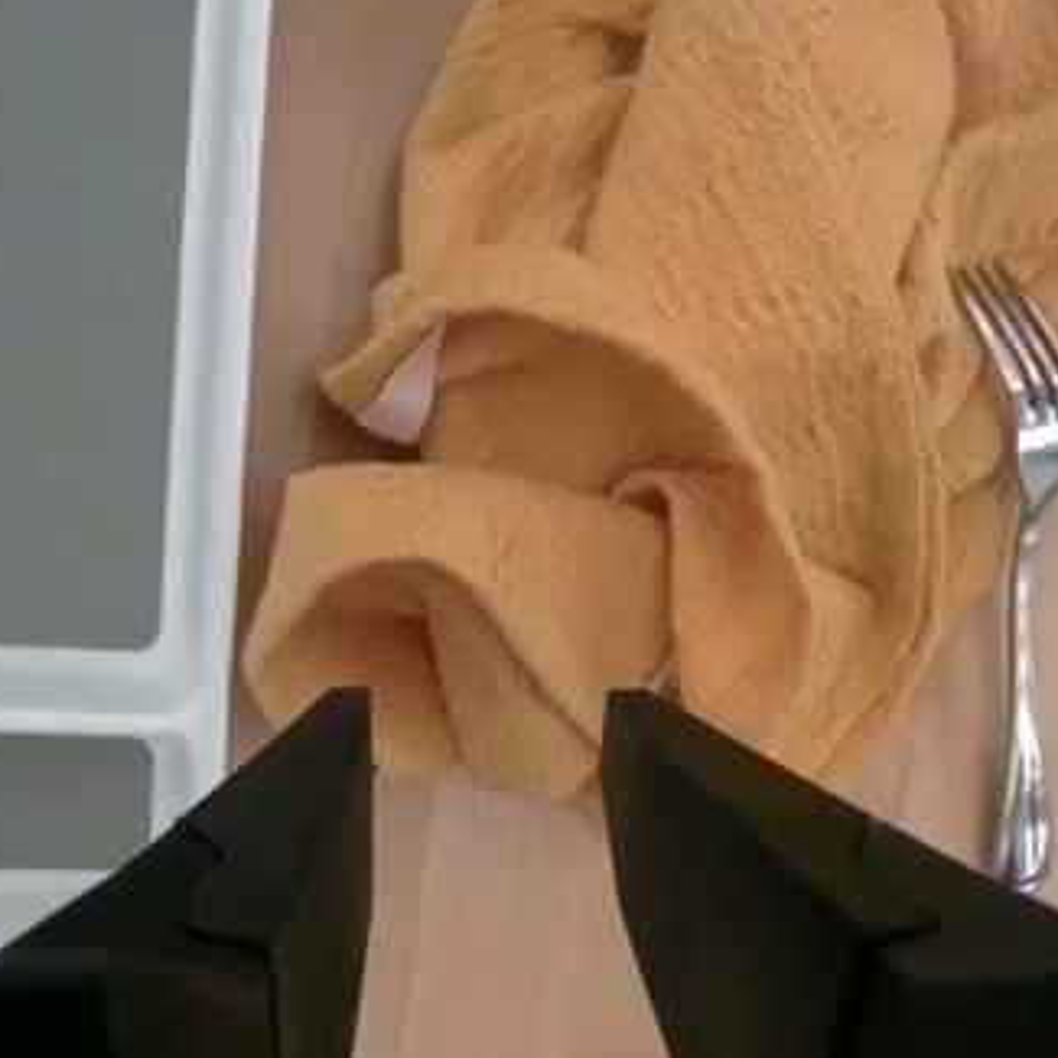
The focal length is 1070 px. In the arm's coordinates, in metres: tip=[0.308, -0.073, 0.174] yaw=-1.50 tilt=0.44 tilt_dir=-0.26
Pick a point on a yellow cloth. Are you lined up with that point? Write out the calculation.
Yellow cloth: pixel (721, 408)
Going straight down, the gripper lands at: (321, 677)
Gap right in the picture ~ 0.072 m
Gap up in the picture ~ 0.057 m
Picture right, in the arm's axes = (cos(yaw), sin(yaw)) = (cos(-1.50), sin(-1.50)) = (0.071, -0.997)
Picture up, in the arm's axes = (-sin(yaw), cos(yaw)) = (0.997, 0.071)
Move = gap right * picture right + gap up * picture up = 0.072 * (0.071, -0.997) + 0.057 * (0.997, 0.071) = (0.062, -0.068) m
Goal = tip + move = (0.308, -0.073) + (0.062, -0.068) = (0.370, -0.141) m
Distance to move = sqrt(0.062**2 + (-0.068)**2) = 0.092 m
Lined up (within 0.02 m)? 0.092 >= 0.02, so no
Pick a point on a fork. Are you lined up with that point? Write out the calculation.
Fork: pixel (1023, 571)
Going straight down, the gripper lands at: (321, 677)
Gap right in the picture ~ 0.214 m
Gap up in the picture ~ 0.031 m
Picture right, in the arm's axes = (cos(yaw), sin(yaw)) = (cos(-1.50), sin(-1.50)) = (0.071, -0.997)
Picture up, in the arm's axes = (-sin(yaw), cos(yaw)) = (0.997, 0.071)
Move = gap right * picture right + gap up * picture up = 0.214 * (0.071, -0.997) + 0.031 * (0.997, 0.071) = (0.046, -0.211) m
Goal = tip + move = (0.308, -0.073) + (0.046, -0.211) = (0.354, -0.284) m
Distance to move = sqrt(0.046**2 + (-0.211)**2) = 0.216 m
Lined up (within 0.02 m)? 0.216 >= 0.02, so no
